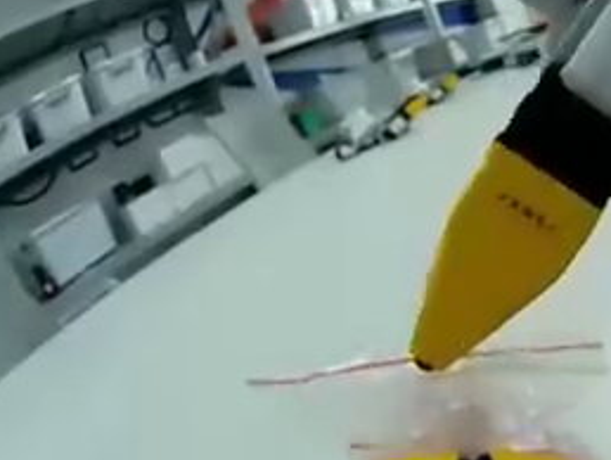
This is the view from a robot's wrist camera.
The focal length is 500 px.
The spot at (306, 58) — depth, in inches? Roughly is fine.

Looks like 119 in.

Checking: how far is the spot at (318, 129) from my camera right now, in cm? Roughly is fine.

250 cm, roughly.

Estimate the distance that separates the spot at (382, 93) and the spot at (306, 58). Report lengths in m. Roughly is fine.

~0.67 m

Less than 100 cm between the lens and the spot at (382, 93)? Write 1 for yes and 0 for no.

0

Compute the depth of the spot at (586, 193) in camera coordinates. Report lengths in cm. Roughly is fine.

Around 11 cm.

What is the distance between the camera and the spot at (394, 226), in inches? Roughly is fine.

21 in or so.

